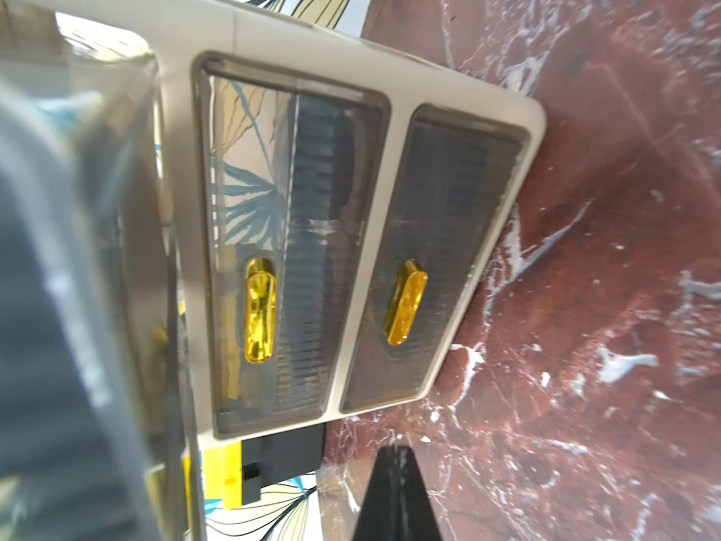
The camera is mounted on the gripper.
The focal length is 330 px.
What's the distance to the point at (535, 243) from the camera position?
16.9 centimetres
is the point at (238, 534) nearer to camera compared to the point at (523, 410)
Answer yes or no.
no
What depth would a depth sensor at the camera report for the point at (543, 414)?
16.6 centimetres
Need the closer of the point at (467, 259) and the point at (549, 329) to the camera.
the point at (549, 329)
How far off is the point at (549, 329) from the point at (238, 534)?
73.1 centimetres
